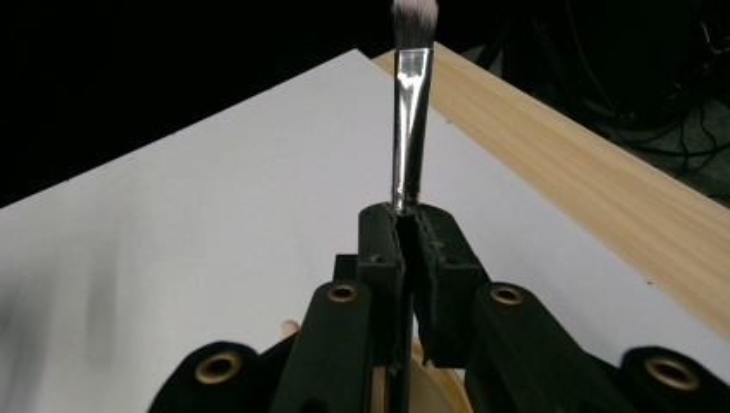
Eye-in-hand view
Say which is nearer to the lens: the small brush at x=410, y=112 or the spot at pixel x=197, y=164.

the small brush at x=410, y=112

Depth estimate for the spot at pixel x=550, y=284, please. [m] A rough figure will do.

roughly 0.23 m

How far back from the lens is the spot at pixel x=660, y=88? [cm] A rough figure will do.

roughly 109 cm

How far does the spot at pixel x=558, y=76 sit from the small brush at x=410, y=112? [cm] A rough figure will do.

roughly 131 cm

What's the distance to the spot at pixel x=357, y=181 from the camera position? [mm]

roughly 322 mm

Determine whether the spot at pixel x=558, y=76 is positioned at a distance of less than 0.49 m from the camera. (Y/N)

N

